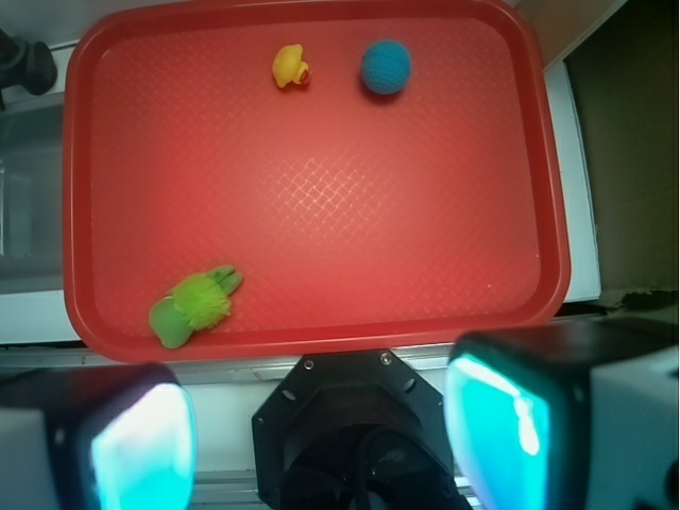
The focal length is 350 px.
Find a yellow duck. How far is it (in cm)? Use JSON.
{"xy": [289, 66], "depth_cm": 27.8}
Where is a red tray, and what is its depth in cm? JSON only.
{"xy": [319, 335], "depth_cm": 26.8}
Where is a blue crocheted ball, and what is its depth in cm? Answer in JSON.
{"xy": [385, 66], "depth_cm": 26.6}
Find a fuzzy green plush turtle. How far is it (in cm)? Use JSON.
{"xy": [193, 306], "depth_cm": 25.6}
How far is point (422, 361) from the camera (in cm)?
27.7
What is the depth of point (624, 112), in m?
0.252
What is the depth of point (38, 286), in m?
0.289
